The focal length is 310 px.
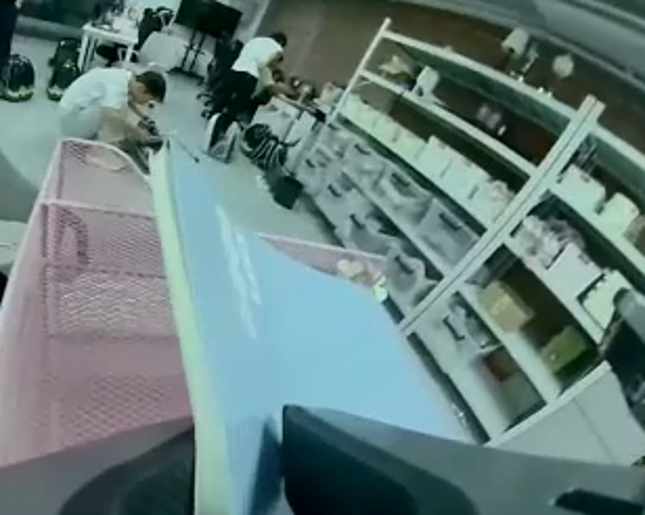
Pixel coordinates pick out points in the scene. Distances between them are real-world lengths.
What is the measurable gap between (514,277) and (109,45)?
4.98 meters

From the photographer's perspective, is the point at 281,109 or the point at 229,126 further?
the point at 281,109

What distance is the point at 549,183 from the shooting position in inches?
66.55

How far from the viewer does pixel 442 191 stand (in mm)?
2242

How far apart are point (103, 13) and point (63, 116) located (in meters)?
2.33

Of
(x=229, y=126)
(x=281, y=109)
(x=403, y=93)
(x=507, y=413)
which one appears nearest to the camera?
(x=507, y=413)

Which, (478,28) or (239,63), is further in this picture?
(239,63)

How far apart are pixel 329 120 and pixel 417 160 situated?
102.9cm

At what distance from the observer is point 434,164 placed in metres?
2.26

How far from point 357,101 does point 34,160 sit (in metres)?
2.72

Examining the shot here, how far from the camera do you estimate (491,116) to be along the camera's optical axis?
2.05m

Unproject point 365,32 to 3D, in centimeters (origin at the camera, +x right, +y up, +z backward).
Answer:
(63.8, 283.0, -358.5)

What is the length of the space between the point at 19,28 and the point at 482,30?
21.751ft

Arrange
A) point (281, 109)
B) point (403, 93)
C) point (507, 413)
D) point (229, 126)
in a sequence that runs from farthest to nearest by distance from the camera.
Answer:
1. point (281, 109)
2. point (229, 126)
3. point (403, 93)
4. point (507, 413)

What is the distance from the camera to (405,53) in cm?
276.4

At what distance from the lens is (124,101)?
1730 mm

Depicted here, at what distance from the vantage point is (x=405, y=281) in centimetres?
227.2

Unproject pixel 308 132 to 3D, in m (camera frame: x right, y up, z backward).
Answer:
(-0.128, 1.449, -3.559)

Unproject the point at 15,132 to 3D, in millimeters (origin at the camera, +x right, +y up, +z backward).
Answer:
(-2311, 1010, -1649)

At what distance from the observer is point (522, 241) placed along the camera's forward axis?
180.4 centimetres

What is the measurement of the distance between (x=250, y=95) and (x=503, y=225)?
9.558 ft

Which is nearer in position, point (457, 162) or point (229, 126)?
point (457, 162)

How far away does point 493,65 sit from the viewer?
99.22 inches
